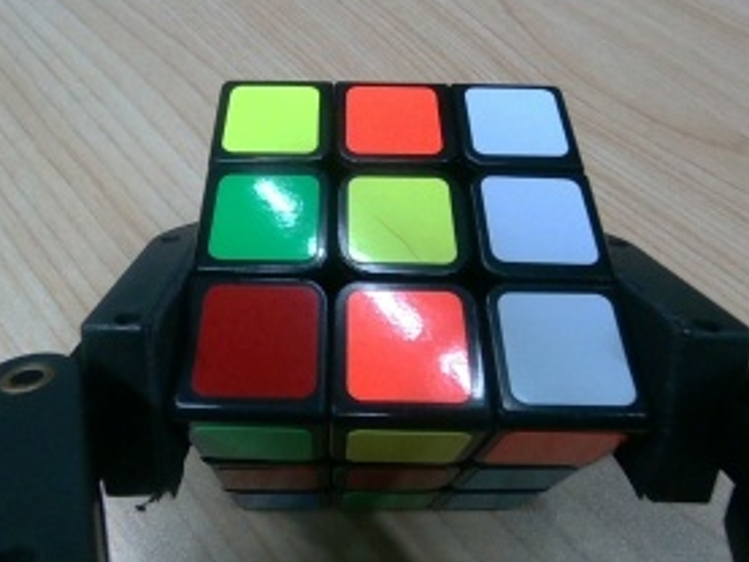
Query: For my lab report, what is the width of the scrambled puzzle cube at (409, 376)? In millimeters, please.
Result: Around 50 mm.
